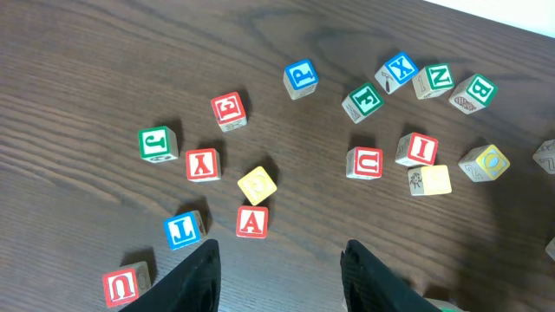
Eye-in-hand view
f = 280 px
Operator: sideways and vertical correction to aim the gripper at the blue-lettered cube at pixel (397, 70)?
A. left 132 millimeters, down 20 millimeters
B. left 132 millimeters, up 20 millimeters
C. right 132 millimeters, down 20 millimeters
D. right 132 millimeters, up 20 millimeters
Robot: D.
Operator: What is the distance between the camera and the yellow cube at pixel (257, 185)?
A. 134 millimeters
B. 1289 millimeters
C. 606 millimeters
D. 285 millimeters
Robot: D.
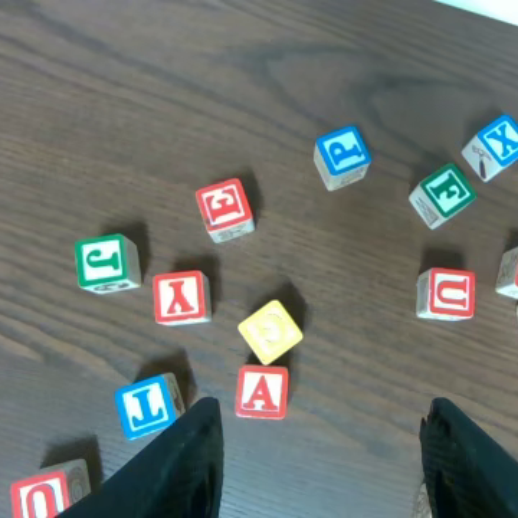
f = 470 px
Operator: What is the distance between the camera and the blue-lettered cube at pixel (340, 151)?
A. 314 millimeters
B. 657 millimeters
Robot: A.
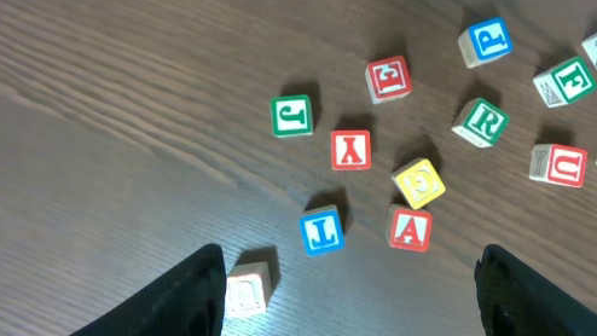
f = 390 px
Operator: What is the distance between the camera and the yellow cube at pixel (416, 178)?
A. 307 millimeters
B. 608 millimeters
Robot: A.
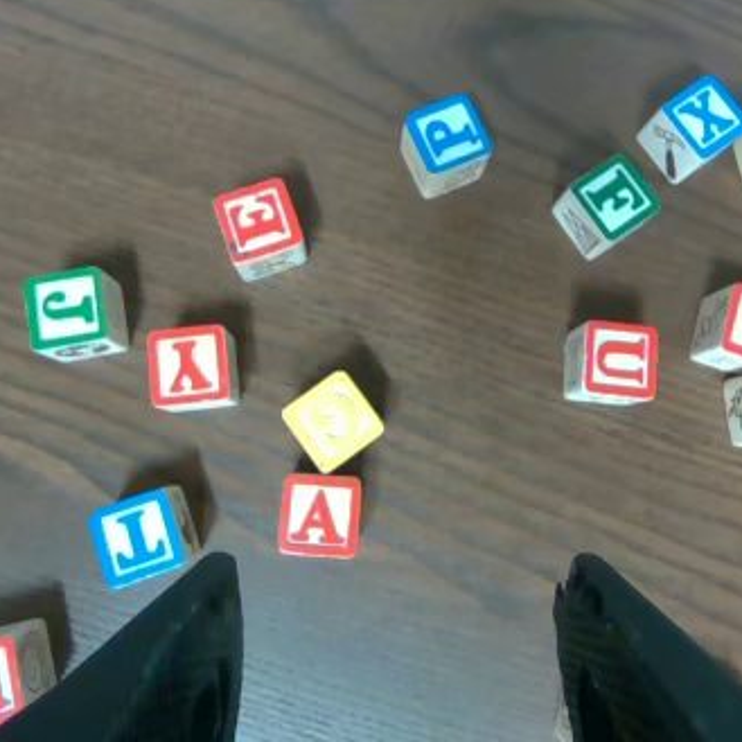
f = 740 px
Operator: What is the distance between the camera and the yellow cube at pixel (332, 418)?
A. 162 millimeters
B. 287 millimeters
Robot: B.
